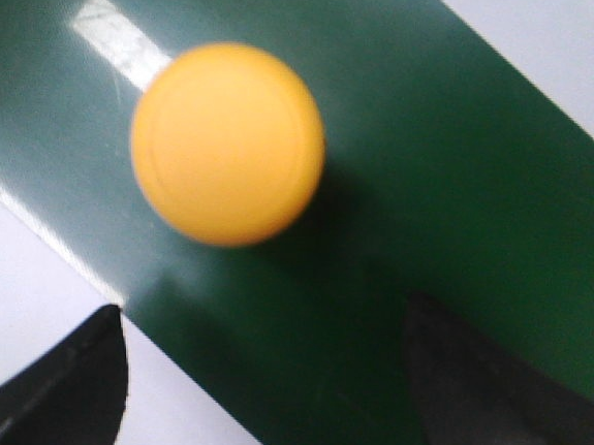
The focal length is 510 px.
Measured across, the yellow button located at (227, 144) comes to 3 cm.
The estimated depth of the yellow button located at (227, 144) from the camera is 8 cm.
